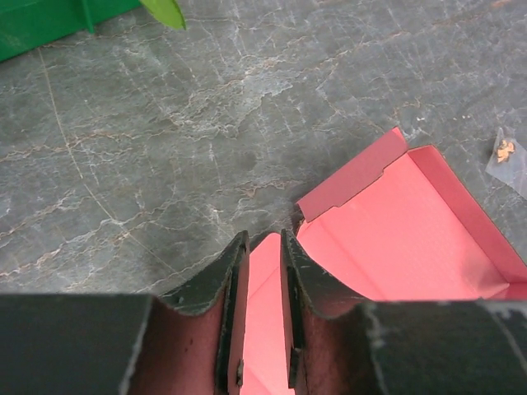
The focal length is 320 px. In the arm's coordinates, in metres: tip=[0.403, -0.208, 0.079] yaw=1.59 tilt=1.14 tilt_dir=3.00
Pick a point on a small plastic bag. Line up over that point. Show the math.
Small plastic bag: at (507, 164)
Where the gripper would land: (230, 251)
Offset right in the image: about 0.285 m
Offset up in the image: about 0.095 m
Image right, in the arm's axes = (cos(yaw), sin(yaw)) = (cos(1.59), sin(1.59)) = (-0.019, 1.000)
Image up, in the arm's axes = (-sin(yaw), cos(yaw)) = (-1.000, -0.019)
Move = offset right * image right + offset up * image up = 0.285 * (-0.019, 1.000) + 0.095 * (-1.000, -0.019) = (-0.100, 0.283) m
Goal = tip + move = (0.403, -0.208) + (-0.100, 0.283) = (0.303, 0.075) m
Length of the move = sqrt((-0.100)^2 + 0.283^2) = 0.300 m
Lined up before the move (within 0.02 m)? 0.300 >= 0.02, so no
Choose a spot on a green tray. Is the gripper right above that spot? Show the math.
Green tray: at (31, 24)
Where the gripper would land: (230, 251)
Offset right in the image: about -0.116 m
Offset up in the image: about 0.111 m
Image right, in the arm's axes = (cos(yaw), sin(yaw)) = (cos(1.59), sin(1.59)) = (-0.019, 1.000)
Image up, in the arm's axes = (-sin(yaw), cos(yaw)) = (-1.000, -0.019)
Move = offset right * image right + offset up * image up = -0.116 * (-0.019, 1.000) + 0.111 * (-1.000, -0.019) = (-0.109, -0.118) m
Goal = tip + move = (0.403, -0.208) + (-0.109, -0.118) = (0.294, -0.326) m
Length of the move = sqrt((-0.109)^2 + (-0.118)^2) = 0.161 m
Lined up (within 0.02 m)? 0.161 >= 0.02, so no
